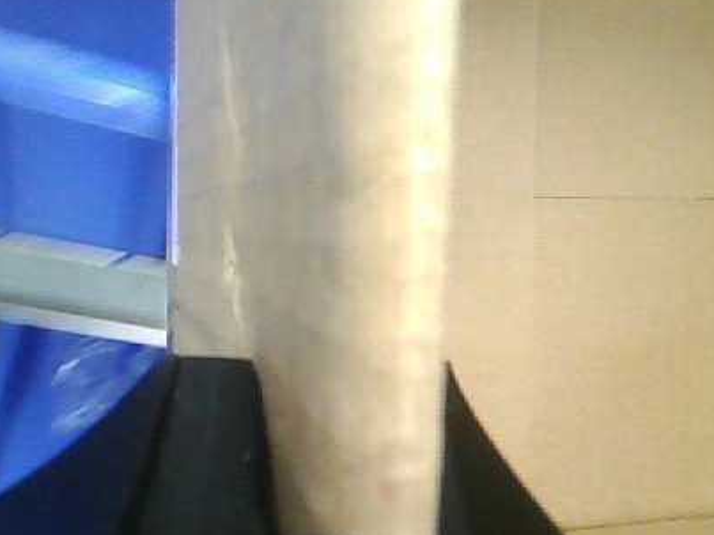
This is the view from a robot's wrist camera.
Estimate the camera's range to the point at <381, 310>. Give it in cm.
7.3 cm
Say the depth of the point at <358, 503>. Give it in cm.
7.5 cm
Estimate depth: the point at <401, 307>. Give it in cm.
7.2 cm
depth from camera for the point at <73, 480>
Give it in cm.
7.8 cm
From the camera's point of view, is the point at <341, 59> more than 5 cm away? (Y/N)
Y
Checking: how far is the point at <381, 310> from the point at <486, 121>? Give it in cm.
26.2 cm
